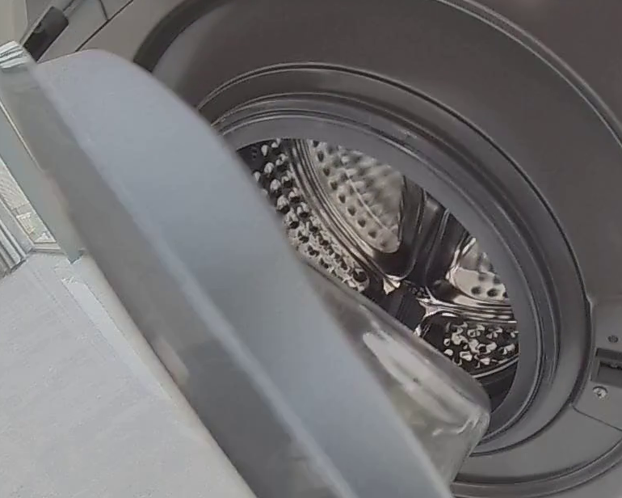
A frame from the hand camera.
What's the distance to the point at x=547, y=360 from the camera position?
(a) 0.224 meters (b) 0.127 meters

(a) 0.224 meters

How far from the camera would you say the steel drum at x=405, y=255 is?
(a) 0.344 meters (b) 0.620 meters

(b) 0.620 meters

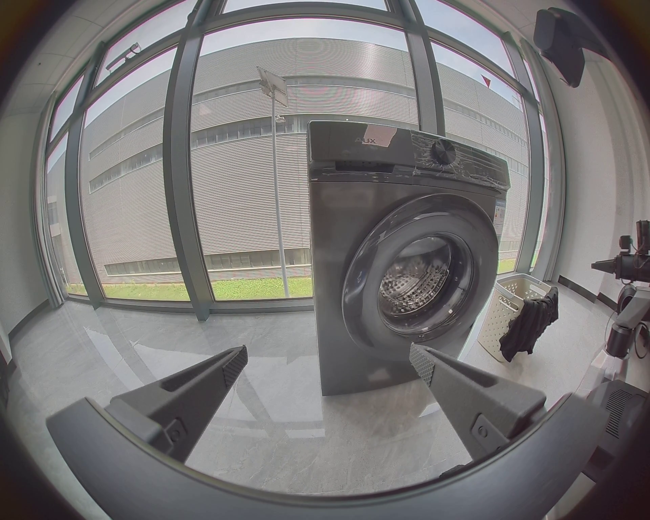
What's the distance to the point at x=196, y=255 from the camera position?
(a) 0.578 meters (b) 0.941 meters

(b) 0.941 meters

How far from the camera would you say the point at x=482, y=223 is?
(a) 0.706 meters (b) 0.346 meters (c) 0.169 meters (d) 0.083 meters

(b) 0.346 meters

